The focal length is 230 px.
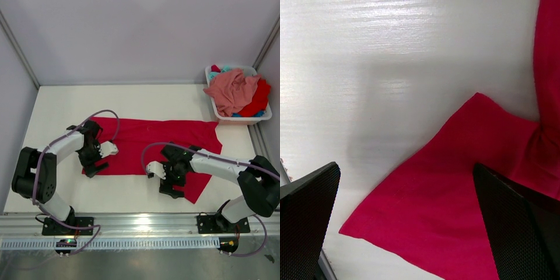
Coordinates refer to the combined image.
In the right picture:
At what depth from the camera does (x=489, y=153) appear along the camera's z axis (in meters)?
0.144

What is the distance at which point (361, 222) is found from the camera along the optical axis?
0.644 feet

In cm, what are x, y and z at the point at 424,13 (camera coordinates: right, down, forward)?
(0.2, -6.0, 10.7)

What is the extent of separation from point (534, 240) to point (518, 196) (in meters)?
0.017

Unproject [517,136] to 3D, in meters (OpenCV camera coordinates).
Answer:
(0.057, -0.002, 0.136)

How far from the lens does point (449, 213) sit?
17.9 cm

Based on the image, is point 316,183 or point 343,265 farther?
point 343,265

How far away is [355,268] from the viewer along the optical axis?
24.5 cm

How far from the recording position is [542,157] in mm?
139

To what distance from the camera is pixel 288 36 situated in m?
0.119

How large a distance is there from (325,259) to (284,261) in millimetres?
184

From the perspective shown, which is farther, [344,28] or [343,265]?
[343,265]

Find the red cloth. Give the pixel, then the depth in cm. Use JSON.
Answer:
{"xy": [455, 222], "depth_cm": 18.3}

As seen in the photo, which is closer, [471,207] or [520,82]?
[520,82]

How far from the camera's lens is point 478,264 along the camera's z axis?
21.2cm

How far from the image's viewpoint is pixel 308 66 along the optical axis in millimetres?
127

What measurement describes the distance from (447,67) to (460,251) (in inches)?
6.38

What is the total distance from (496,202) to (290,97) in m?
0.134
